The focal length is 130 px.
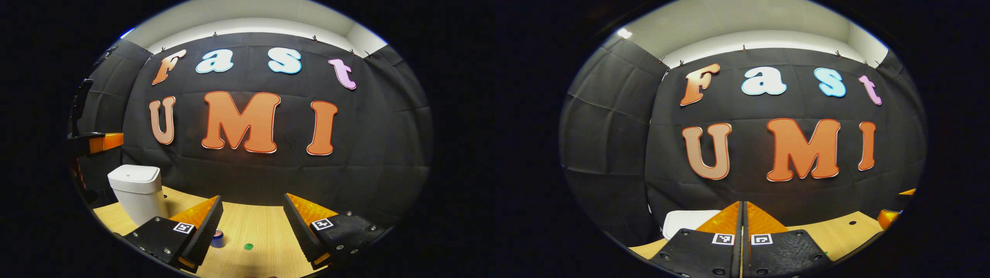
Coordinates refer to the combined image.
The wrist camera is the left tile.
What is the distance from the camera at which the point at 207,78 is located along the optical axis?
22.51 inches

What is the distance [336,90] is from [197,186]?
3.241 feet

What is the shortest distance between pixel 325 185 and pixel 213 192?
0.610 metres

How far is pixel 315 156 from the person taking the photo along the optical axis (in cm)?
51.9

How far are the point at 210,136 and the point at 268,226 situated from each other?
546 mm

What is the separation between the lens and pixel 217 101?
551 mm

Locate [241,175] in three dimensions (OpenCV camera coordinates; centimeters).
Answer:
(-2.8, 18.3, 57.9)

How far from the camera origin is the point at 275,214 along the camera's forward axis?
0.523 meters

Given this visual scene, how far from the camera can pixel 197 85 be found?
0.579 metres

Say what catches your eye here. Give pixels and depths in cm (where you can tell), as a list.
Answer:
- white bin (135, 191)
- counter (263, 227): 41.4 cm

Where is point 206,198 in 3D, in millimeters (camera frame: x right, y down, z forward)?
(-238, 379, 641)

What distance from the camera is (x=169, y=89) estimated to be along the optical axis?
0.600 m

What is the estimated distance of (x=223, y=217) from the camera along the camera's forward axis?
48.2 cm

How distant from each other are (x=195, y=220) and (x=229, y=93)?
580 millimetres

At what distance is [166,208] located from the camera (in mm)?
369

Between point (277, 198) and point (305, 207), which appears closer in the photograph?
point (305, 207)

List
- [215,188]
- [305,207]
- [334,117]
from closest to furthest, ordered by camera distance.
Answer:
[305,207] → [334,117] → [215,188]

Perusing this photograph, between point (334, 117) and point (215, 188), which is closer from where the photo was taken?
point (334, 117)
